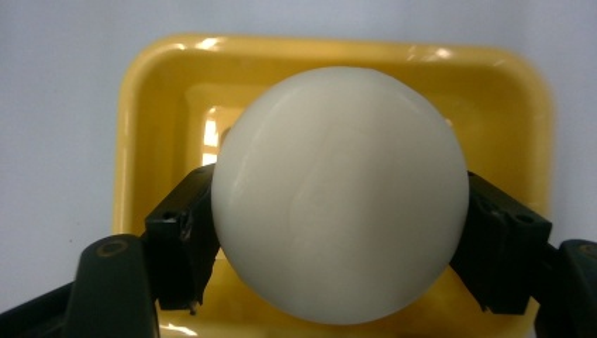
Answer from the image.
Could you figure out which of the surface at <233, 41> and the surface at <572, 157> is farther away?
the surface at <572, 157>
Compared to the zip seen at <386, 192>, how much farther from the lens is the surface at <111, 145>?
no zip visible
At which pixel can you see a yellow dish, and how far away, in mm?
<148, 111>, 98 mm
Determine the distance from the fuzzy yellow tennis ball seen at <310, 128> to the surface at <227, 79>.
not in frame
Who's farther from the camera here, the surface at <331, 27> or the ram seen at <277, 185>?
ram not visible
